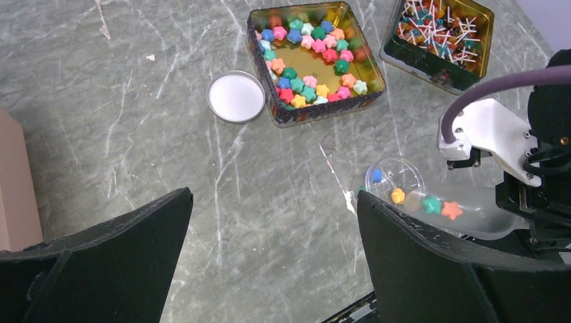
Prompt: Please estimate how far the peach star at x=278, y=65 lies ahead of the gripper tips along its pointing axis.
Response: 31.5 centimeters

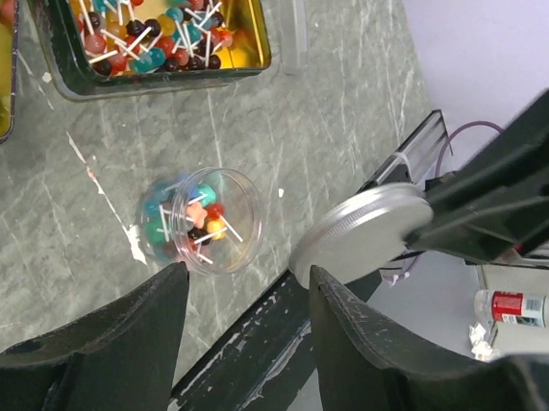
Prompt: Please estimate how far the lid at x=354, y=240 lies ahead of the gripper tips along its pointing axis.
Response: 4.9 centimeters

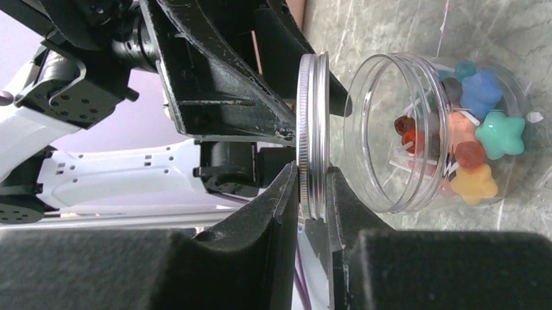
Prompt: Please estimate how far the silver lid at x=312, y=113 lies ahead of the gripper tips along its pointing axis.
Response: 1.1 centimeters

